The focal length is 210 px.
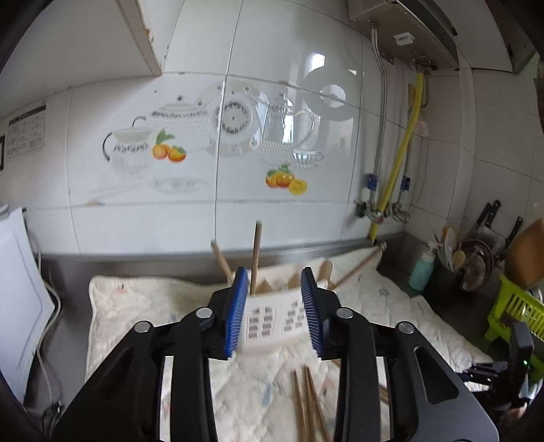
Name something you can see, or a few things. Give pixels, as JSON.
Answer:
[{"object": "green rack", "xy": [513, 306]}, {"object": "dark utensil holder", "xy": [452, 269]}]

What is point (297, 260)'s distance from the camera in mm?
499

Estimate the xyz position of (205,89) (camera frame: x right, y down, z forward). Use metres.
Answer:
(-0.127, -0.240, 0.317)

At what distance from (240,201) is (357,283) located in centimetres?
40.2

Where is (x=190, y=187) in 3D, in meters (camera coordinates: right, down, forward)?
(-0.159, -0.062, 0.373)

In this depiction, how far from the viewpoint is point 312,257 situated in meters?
0.52

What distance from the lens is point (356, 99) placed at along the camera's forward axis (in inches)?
17.09

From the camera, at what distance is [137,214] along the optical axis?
0.35 m

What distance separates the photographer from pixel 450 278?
42.8cm

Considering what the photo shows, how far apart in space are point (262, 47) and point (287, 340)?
0.57m

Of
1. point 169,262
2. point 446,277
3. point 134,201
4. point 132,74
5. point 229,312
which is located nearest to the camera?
point 229,312

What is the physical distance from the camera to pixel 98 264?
32.0cm

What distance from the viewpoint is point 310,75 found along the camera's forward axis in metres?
0.38

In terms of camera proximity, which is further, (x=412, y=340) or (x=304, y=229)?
(x=304, y=229)

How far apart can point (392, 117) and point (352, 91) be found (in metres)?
0.17

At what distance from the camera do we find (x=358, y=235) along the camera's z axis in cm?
58.7

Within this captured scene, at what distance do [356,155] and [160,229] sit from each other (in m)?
0.49

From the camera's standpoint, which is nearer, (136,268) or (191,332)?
(191,332)
